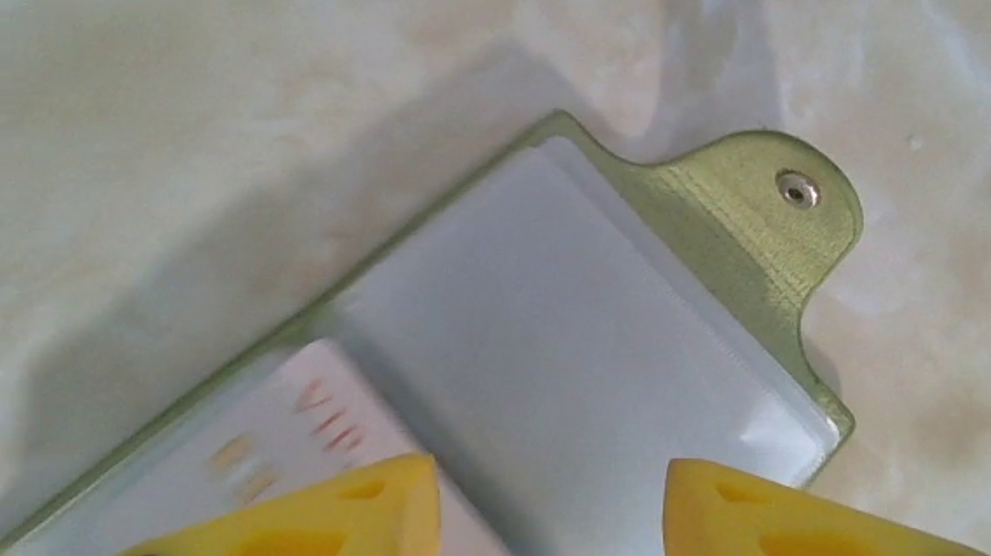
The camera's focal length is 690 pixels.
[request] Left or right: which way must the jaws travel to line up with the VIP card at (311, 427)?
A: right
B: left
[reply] B
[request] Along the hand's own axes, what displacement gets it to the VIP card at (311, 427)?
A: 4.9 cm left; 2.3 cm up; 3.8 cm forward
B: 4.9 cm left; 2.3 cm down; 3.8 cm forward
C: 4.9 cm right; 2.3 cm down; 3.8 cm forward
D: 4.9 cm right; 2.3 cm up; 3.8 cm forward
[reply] B
